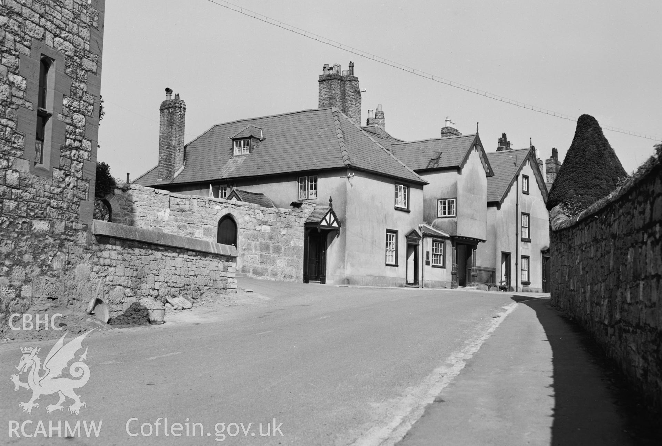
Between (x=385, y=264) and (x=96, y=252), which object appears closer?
(x=96, y=252)

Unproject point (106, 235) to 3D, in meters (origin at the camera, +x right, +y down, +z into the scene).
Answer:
(-4.96, 0.27, 14.41)

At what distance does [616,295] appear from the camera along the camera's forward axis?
873 centimetres

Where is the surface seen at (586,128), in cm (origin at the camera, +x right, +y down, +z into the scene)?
(709, -261, 1811)

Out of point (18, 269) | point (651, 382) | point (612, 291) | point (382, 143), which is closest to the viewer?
point (651, 382)

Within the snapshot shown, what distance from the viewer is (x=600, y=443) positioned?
19.0ft

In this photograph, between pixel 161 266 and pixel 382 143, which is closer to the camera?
pixel 161 266

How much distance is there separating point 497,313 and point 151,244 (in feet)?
30.6

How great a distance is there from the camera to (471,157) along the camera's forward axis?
40625 millimetres

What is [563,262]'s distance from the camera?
54.1 ft

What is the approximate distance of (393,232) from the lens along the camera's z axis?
3488 cm

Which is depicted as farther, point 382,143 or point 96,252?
point 382,143

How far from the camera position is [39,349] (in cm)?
1058

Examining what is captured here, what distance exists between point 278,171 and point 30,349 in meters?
23.9

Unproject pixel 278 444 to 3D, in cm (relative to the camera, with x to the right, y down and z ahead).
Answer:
(-46, 195, 575)

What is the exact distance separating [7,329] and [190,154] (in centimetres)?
2836

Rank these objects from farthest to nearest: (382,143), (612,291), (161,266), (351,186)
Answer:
(382,143)
(351,186)
(161,266)
(612,291)

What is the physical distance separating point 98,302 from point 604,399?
35.2ft

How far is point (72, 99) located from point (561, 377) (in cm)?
1109

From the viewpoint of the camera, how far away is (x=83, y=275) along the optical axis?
13.8 m

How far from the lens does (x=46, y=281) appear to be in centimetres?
1288

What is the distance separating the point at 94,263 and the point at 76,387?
274 inches

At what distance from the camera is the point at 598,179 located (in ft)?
58.4
